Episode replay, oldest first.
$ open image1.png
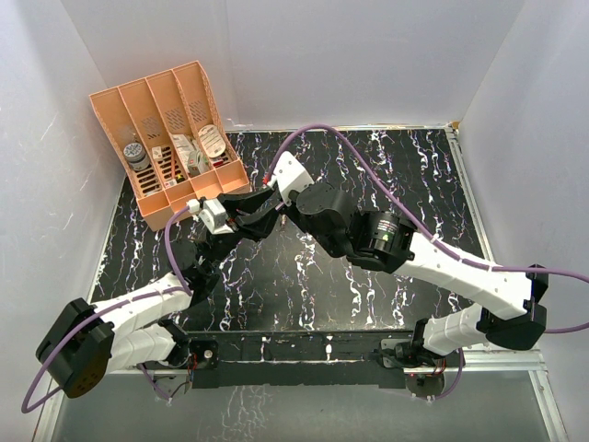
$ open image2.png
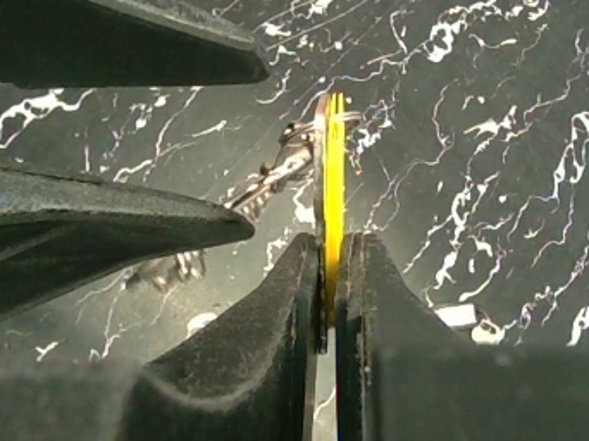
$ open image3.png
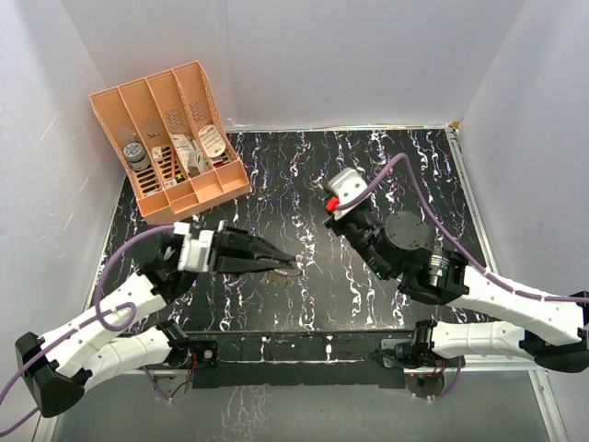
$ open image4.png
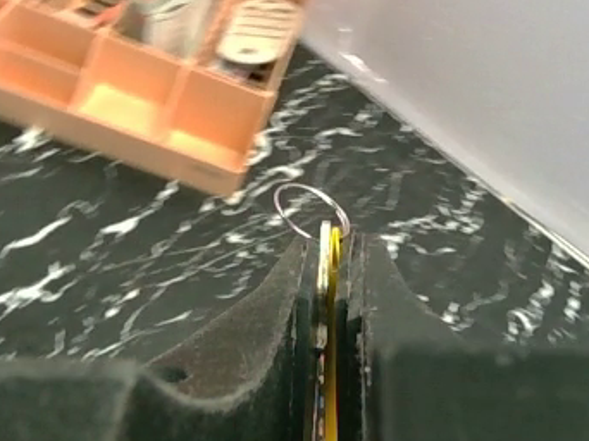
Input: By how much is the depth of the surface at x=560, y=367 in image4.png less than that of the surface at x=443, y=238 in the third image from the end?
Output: 49.8 cm
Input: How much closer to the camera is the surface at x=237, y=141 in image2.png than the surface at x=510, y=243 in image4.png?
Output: 23.4 cm
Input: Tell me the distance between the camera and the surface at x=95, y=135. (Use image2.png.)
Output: 48.2 cm
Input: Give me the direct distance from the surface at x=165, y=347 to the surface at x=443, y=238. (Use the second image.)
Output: 22.5 cm
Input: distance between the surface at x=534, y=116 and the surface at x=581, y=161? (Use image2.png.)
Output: 6.0 cm
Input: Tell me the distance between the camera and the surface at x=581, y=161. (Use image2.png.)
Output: 59.3 cm
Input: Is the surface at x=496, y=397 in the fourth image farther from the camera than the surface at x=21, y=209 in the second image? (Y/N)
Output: N
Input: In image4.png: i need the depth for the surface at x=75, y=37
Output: 62.7 cm
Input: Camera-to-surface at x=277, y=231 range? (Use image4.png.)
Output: 66.2 cm
